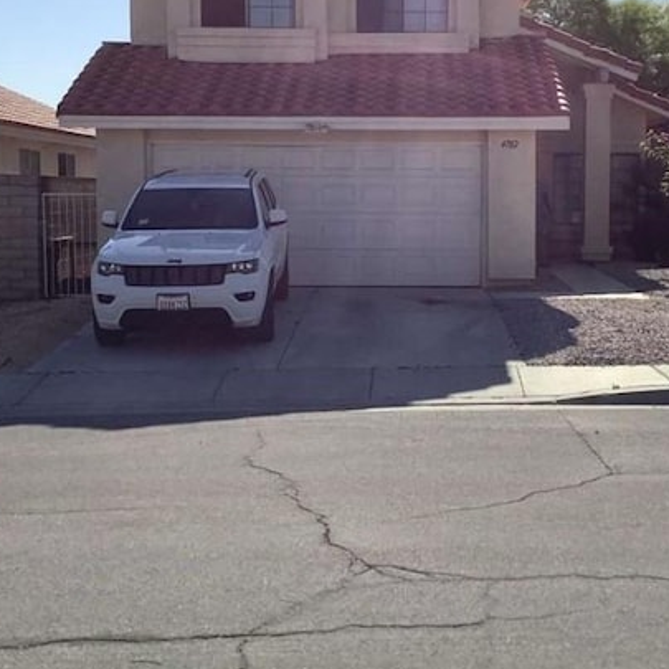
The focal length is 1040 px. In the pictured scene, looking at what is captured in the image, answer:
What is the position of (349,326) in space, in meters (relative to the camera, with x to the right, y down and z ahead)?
(0.19, -0.11, 12.86)

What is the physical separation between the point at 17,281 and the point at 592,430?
393 inches

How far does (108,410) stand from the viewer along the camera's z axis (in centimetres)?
962

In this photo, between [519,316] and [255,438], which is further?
[519,316]

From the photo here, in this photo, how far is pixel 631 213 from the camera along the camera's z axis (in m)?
20.3

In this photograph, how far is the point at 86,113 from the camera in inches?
616

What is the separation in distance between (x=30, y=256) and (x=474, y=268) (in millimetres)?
6634

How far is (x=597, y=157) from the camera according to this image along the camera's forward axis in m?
19.5

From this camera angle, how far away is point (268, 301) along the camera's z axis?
11830 mm

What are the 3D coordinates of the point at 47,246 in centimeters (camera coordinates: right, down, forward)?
(-421, -130, 1544)

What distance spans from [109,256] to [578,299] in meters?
6.70

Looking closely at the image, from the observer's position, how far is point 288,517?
242 inches

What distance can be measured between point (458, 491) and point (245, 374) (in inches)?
174

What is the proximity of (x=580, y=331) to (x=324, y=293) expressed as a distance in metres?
4.53

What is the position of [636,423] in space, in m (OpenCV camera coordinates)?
(2.48, 0.73, 8.45)

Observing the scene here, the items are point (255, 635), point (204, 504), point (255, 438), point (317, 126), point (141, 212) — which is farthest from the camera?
point (317, 126)

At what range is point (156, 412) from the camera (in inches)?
373

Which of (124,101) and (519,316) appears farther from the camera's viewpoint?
(124,101)

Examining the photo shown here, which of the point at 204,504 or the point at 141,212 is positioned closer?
the point at 204,504

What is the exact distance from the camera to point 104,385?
10.4 metres

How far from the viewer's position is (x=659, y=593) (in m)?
4.84

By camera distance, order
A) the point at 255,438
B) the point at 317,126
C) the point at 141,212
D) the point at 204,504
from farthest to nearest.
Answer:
the point at 317,126 > the point at 141,212 > the point at 255,438 > the point at 204,504

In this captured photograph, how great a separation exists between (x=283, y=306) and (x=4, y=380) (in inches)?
178
